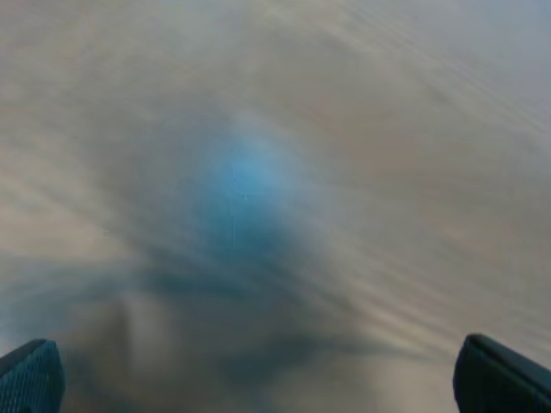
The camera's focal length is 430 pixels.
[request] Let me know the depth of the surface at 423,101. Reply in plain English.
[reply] The camera sees the surface at 423,101 at a depth of 30.5 cm.
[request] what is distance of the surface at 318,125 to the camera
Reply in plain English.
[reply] From the viewpoint of this photo, the surface at 318,125 is 25.4 cm away.
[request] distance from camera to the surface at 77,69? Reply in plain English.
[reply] The surface at 77,69 appears at a camera distance of 20.4 cm.
